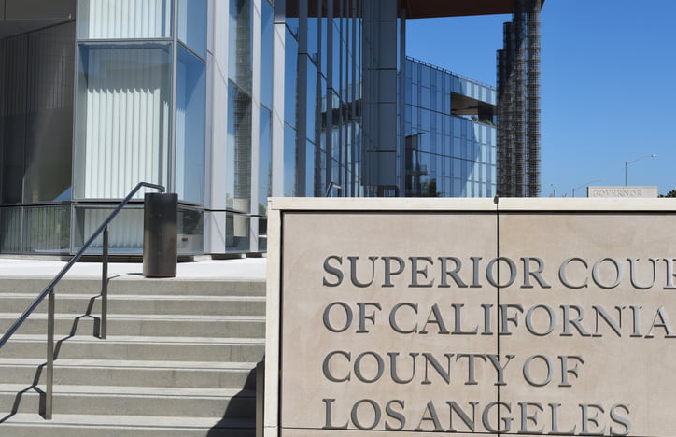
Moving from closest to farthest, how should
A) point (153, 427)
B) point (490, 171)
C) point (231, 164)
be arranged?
point (153, 427) < point (231, 164) < point (490, 171)

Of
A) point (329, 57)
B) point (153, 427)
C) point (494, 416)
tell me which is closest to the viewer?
point (494, 416)

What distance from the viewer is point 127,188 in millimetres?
13760

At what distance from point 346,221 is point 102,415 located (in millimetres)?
3175

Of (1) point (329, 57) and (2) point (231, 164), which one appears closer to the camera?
(2) point (231, 164)

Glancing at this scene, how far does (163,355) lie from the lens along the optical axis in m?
7.64

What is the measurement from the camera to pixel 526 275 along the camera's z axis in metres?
5.07

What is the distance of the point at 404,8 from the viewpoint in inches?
1949

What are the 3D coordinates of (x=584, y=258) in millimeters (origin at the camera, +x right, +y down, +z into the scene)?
(1533, 248, 5019)

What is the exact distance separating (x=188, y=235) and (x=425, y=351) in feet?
31.0

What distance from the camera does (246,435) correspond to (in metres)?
6.47

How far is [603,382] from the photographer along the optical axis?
4.98 metres

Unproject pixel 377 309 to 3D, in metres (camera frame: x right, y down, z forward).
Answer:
(0.25, 0.58, 5.17)

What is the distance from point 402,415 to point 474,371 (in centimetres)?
53

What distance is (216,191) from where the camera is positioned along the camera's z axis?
15.3 m

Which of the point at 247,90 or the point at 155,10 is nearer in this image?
the point at 155,10

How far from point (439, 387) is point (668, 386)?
1.40 metres

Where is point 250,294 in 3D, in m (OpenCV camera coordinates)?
(-0.90, 0.79, 8.54)

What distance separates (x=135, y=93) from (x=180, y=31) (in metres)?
1.30

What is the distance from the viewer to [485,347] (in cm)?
509

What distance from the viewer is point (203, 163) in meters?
14.9

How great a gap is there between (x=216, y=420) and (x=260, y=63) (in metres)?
12.1

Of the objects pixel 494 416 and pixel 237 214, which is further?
pixel 237 214
